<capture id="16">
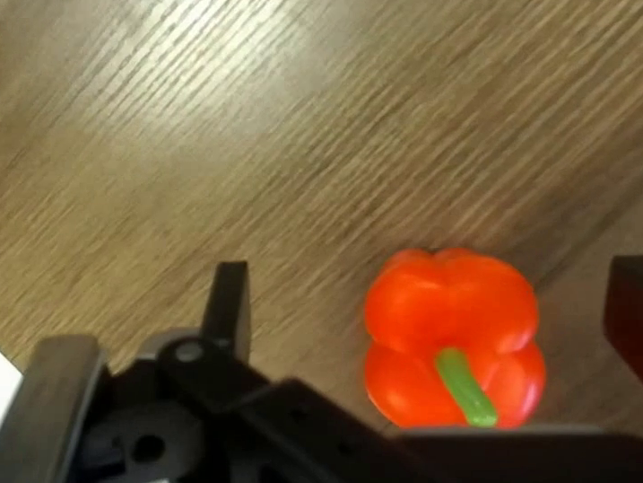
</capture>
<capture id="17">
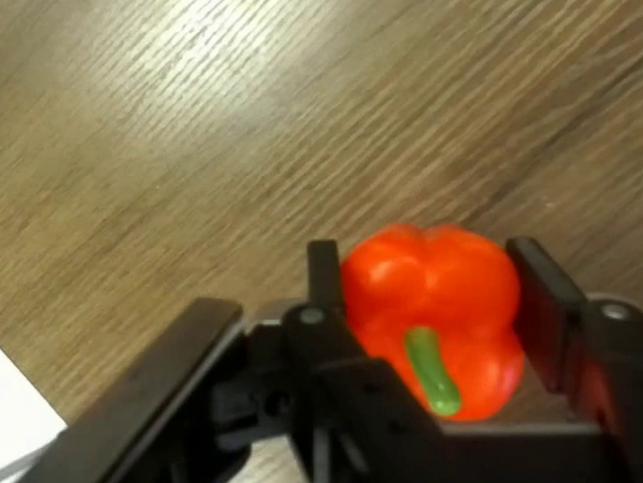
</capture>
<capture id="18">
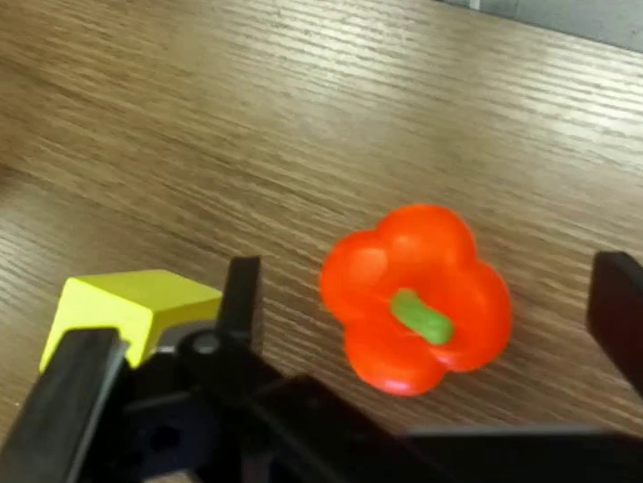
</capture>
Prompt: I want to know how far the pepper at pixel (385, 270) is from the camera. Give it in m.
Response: It's 0.193m away.

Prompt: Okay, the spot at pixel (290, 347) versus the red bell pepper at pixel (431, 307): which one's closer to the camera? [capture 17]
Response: The spot at pixel (290, 347) sits closer.

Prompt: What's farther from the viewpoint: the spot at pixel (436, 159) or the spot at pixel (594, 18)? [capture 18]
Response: The farther one is the spot at pixel (594, 18).

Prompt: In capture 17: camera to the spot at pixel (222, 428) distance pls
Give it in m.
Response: Maybe 0.116m.

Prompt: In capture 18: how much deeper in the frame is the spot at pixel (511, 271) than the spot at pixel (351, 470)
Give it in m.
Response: Something like 0.142m.

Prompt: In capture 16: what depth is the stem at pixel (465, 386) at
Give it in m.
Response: Around 0.173m.

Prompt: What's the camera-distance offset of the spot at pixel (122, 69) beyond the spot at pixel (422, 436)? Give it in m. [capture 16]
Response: Depth difference is 0.124m.

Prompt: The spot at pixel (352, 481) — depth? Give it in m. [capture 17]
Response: 0.089m from the camera.

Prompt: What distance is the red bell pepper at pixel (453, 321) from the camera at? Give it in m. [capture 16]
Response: Looks like 0.179m.

